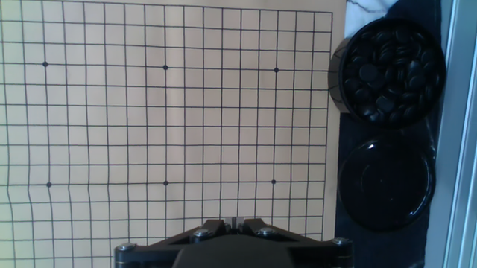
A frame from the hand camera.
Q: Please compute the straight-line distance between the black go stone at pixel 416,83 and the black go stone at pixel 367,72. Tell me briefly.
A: Around 6.0 centimeters, point to point.
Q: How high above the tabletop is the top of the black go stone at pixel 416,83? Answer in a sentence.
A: Its top is 4.2 centimeters up.
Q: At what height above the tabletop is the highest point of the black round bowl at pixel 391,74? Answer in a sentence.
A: Its top is 4.7 centimeters up.
